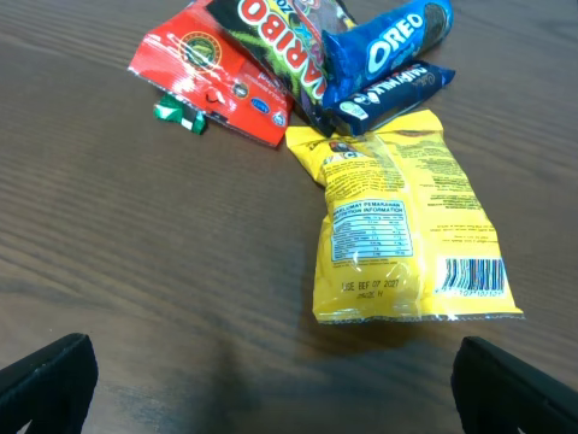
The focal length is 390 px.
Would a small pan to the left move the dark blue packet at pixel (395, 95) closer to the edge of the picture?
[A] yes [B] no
A

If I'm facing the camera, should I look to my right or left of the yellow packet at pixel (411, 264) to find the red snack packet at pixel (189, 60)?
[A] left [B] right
B

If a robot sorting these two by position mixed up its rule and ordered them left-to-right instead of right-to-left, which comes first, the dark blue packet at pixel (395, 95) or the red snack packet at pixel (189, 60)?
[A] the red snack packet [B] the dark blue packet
A

